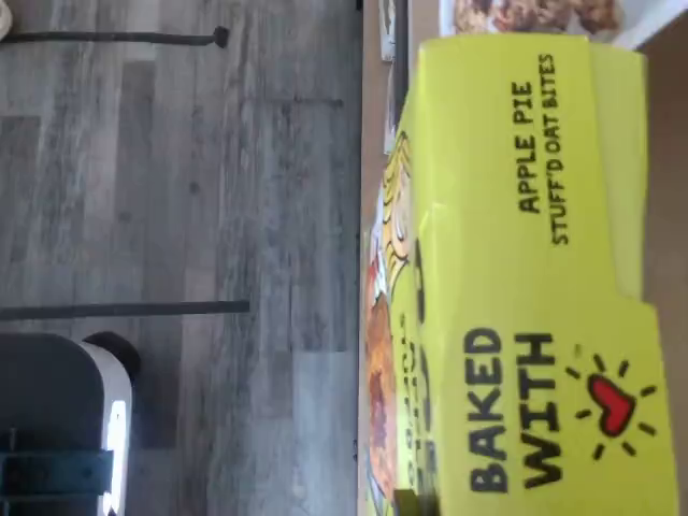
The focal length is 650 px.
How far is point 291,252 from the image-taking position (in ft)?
3.428

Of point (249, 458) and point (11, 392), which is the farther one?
point (249, 458)

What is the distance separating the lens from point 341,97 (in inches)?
43.47

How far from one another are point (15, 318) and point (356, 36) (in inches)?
28.48

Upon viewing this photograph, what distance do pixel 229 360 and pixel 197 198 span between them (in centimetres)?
27.0

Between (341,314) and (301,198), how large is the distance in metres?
0.203

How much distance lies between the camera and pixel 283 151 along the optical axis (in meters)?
1.080

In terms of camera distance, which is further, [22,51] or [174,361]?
[22,51]

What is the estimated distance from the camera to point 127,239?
3.415 ft

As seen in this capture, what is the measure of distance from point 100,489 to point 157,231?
505 mm

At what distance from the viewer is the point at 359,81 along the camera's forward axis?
1.111 m

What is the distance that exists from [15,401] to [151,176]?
50.0 cm

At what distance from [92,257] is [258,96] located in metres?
0.378

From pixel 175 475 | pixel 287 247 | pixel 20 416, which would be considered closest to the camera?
pixel 20 416

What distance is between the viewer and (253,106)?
3.592ft

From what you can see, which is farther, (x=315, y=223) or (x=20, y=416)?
(x=315, y=223)

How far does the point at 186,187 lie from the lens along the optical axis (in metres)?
1.062

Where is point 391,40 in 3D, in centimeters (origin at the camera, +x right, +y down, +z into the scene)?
(5.7, -34.0, 96.5)

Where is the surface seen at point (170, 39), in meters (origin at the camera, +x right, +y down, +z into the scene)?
(-0.313, -0.395, 1.119)

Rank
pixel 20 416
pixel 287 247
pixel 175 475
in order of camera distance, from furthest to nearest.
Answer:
pixel 287 247
pixel 175 475
pixel 20 416

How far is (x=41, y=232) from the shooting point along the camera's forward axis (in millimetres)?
1038

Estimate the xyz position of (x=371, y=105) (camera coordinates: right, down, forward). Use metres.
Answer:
(0.029, -0.261, 1.035)

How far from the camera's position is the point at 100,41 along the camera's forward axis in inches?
43.89
